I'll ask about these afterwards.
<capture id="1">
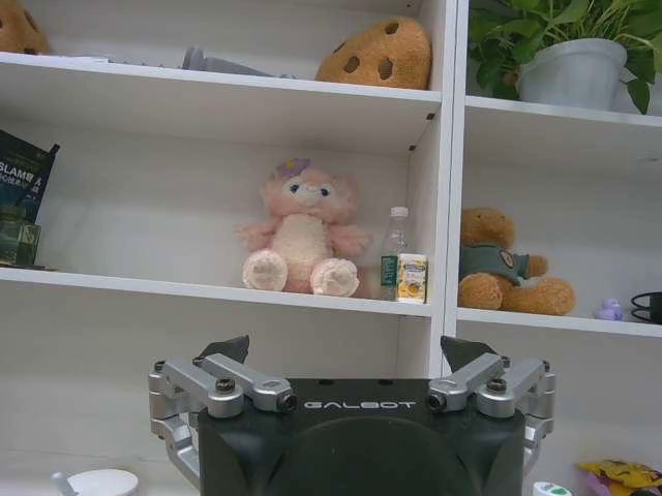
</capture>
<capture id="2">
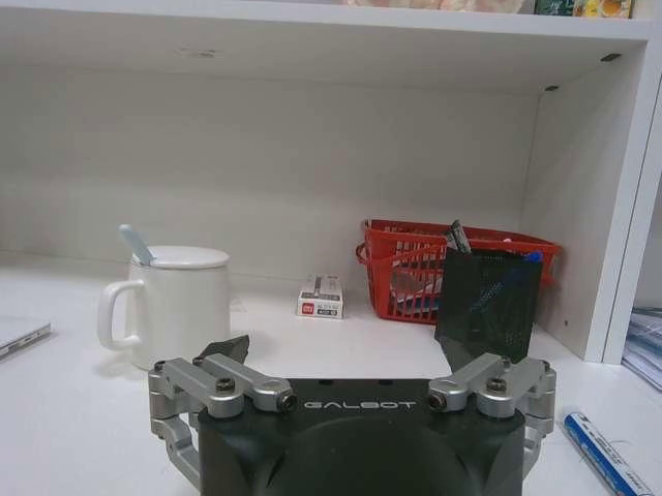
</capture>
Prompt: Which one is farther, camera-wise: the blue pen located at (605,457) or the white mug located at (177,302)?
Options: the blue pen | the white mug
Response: the white mug

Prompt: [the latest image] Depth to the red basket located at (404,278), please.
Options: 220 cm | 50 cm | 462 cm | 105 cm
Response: 50 cm

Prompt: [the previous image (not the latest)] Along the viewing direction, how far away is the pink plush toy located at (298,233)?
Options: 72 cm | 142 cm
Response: 72 cm

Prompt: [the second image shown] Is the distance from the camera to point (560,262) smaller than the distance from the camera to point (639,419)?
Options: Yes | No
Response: No

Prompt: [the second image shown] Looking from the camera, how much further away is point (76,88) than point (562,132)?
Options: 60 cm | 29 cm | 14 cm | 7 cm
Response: 14 cm

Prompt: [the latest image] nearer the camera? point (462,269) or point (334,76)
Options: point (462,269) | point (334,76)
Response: point (462,269)

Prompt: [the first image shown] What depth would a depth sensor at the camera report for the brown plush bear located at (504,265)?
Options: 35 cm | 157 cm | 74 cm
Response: 74 cm

